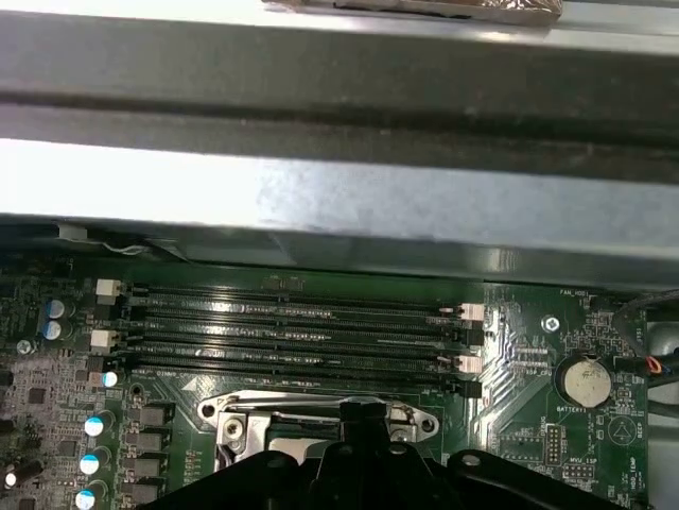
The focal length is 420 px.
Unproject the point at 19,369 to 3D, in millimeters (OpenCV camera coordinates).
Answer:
(-138, 47, 181)

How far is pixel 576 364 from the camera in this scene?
17.7 cm

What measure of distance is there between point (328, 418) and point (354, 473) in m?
0.076

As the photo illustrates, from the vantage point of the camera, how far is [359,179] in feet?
0.124

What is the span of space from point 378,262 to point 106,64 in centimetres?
14.5

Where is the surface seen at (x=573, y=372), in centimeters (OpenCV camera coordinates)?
(10.0, 4.8, 17.7)

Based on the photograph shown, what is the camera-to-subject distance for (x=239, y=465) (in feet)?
0.332

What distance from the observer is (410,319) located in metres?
0.182

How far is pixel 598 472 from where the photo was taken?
0.586 feet

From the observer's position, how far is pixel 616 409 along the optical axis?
181 mm

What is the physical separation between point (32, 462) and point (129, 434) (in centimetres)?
4.1

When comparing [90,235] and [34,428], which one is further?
[34,428]

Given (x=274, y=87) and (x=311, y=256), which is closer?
(x=274, y=87)

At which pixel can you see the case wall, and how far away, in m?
[318,203], 0.038 m

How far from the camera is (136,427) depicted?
0.584ft

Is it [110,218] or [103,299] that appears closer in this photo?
[110,218]

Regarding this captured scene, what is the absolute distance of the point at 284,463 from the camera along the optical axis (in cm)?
10.2

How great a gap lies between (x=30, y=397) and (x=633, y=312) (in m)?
0.266
